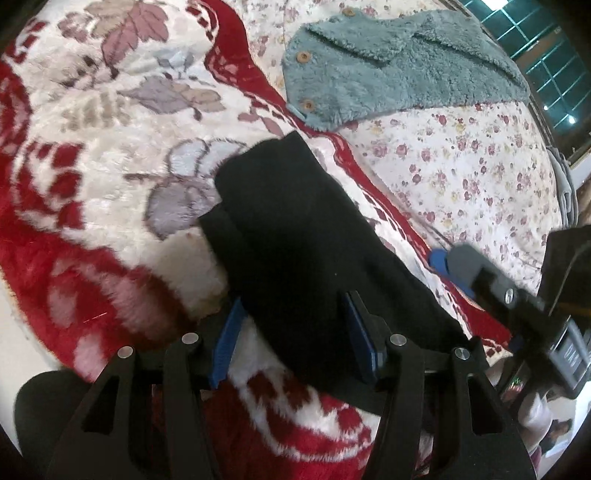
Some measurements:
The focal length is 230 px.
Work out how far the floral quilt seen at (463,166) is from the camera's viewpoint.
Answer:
0.417 metres
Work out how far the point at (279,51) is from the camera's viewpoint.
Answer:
0.362 metres
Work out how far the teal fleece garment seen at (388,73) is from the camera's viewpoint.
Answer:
0.351 metres
